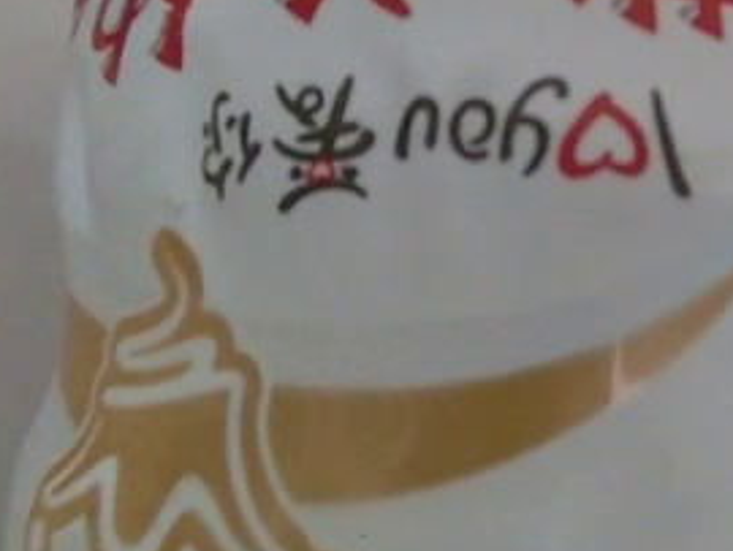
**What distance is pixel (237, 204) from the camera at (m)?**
0.065 m

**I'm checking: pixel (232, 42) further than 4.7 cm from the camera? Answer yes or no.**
yes

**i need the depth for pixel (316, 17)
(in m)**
0.064 m

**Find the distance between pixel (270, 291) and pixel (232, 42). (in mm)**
16 mm

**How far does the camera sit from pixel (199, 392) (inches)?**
2.5 in

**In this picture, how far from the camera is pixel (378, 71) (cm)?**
6.2 cm

